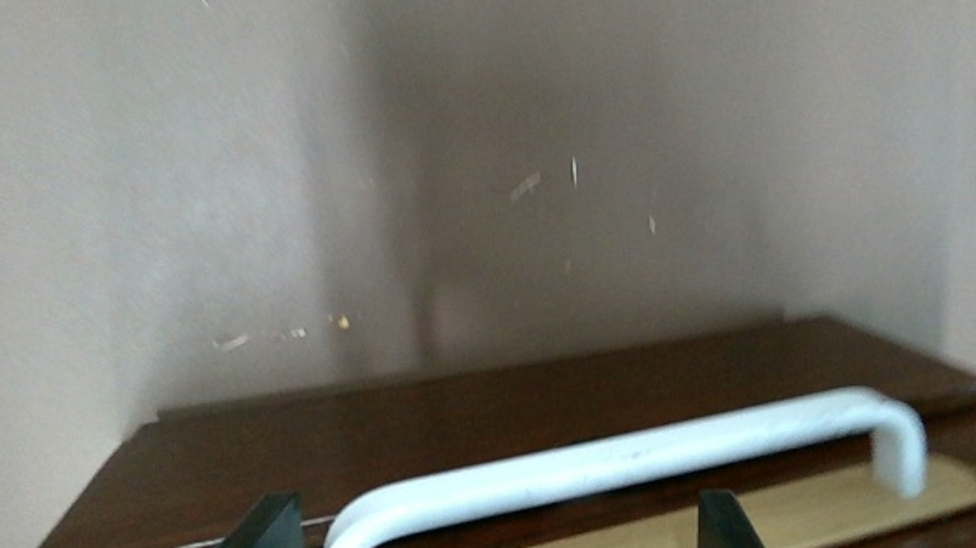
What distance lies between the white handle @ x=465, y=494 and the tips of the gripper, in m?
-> 0.011 m
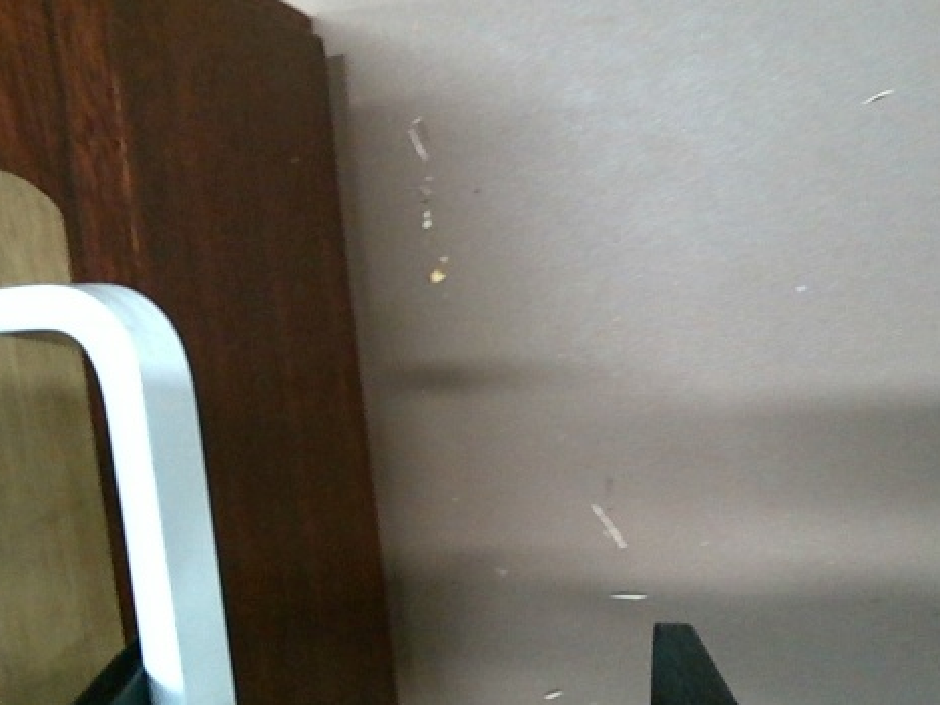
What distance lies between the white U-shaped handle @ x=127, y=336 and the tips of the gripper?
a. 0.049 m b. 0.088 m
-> b
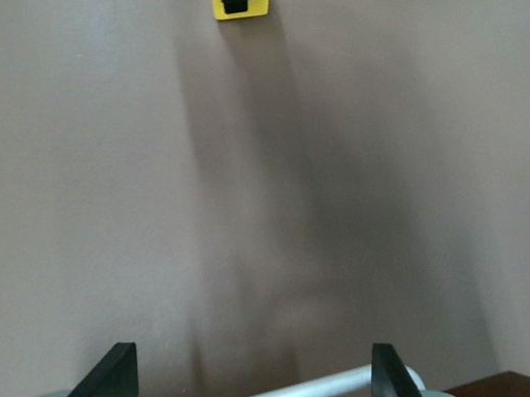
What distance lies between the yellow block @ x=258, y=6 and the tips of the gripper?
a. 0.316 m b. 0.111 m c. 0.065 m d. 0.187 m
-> a
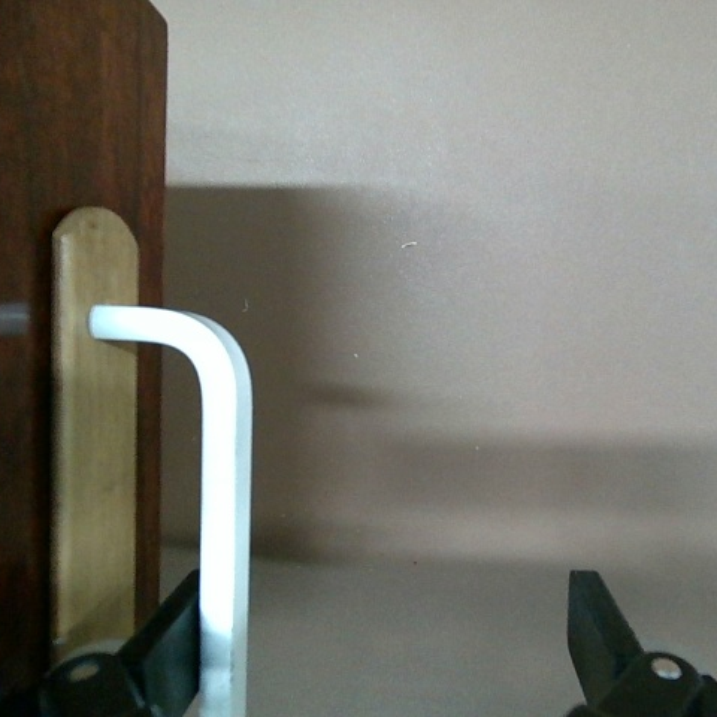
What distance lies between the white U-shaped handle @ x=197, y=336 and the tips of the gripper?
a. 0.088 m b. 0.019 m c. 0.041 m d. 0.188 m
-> a
